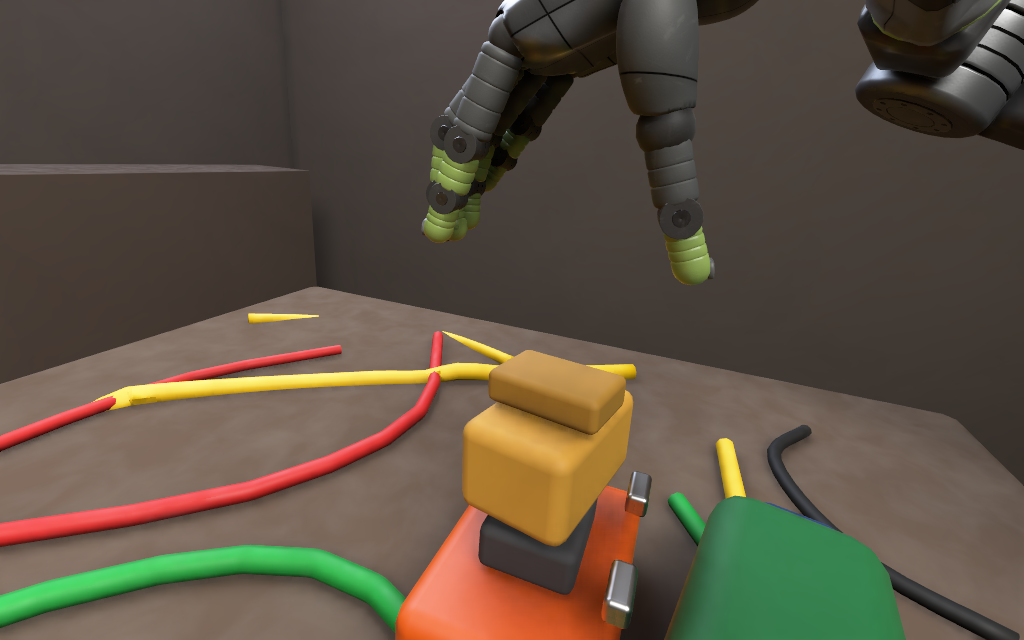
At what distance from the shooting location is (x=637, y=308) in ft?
5.80

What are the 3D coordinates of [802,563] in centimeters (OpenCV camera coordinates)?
(14.0, 11.7, 22.7)

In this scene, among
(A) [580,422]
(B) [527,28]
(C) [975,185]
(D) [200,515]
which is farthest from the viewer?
(C) [975,185]

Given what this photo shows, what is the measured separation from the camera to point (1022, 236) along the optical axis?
1323 millimetres

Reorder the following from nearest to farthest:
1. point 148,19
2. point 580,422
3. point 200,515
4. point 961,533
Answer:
1. point 580,422
2. point 200,515
3. point 961,533
4. point 148,19

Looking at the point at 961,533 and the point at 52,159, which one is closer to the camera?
the point at 961,533

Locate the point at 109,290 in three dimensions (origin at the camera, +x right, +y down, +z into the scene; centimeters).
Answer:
(-106.1, -7.8, 124.3)

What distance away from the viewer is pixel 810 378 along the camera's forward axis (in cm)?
162.5

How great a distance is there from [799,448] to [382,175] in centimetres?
188.4

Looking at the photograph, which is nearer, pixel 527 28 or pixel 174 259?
pixel 527 28

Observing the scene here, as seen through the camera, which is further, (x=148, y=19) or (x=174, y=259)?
(x=148, y=19)

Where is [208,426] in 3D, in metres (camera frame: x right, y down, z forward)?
(-0.269, 0.094, 0.418)

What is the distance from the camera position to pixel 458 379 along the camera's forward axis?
0.54m

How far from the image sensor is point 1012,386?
143.1 centimetres

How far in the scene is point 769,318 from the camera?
1616mm

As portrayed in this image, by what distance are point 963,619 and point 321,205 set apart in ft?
7.50

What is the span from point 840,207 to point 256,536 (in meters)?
1.71

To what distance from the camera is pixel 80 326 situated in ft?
3.93

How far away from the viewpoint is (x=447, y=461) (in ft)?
1.30

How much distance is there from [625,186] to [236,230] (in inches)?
52.19

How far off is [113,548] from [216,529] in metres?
0.06

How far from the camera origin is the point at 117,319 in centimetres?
127.4

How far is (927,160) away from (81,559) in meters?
1.89
